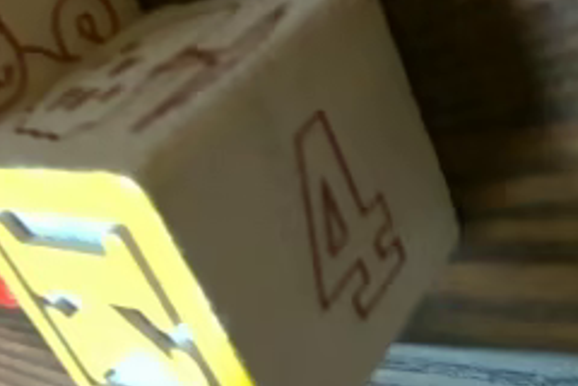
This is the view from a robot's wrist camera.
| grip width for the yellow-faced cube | 1.6 inches. |
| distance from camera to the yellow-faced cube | 2.1 inches. |
